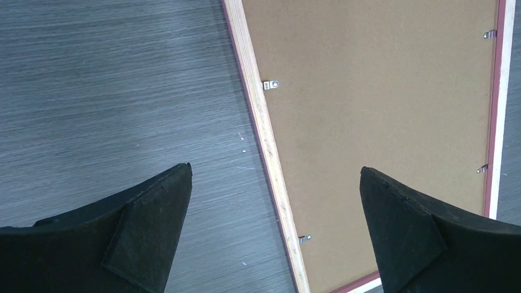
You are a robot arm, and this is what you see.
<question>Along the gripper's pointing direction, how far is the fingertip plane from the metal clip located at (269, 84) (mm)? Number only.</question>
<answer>145</answer>
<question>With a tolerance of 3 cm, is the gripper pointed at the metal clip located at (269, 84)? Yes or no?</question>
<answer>no</answer>
